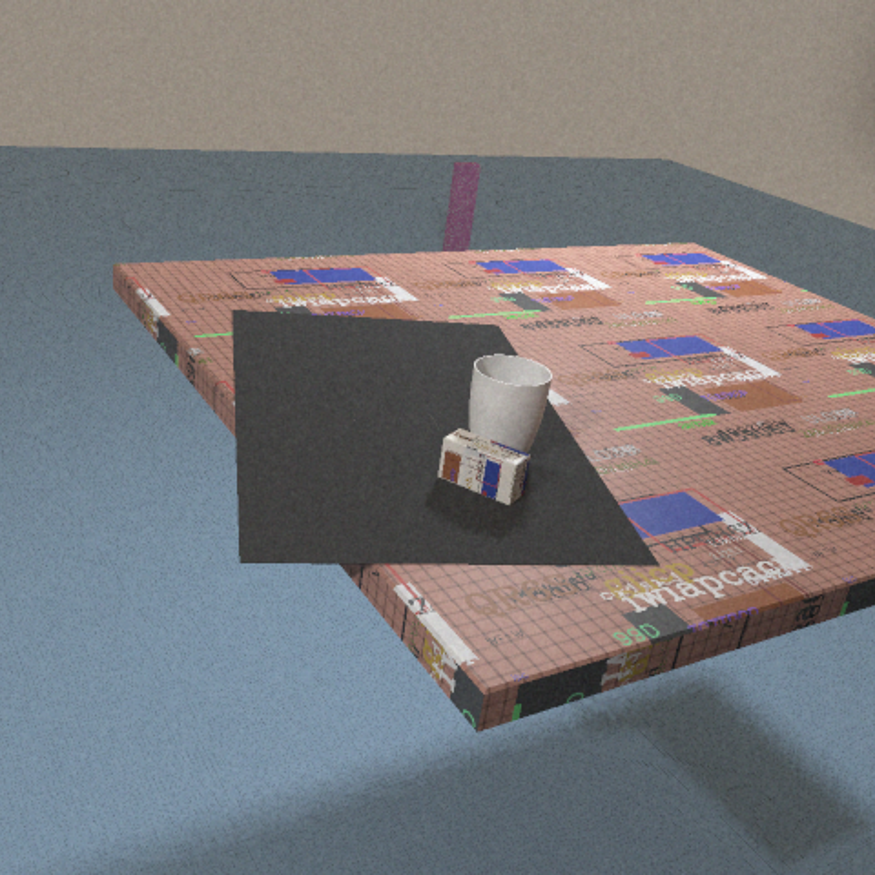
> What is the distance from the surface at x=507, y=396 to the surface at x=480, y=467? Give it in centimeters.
5.9
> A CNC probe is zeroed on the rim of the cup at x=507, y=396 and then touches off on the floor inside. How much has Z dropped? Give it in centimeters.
6.4
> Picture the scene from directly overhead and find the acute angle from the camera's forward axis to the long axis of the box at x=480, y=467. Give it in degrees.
62
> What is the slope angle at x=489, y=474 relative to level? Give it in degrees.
90
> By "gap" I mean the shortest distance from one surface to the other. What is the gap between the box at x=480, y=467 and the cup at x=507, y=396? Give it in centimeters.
2.2
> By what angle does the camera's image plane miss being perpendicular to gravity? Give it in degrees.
64
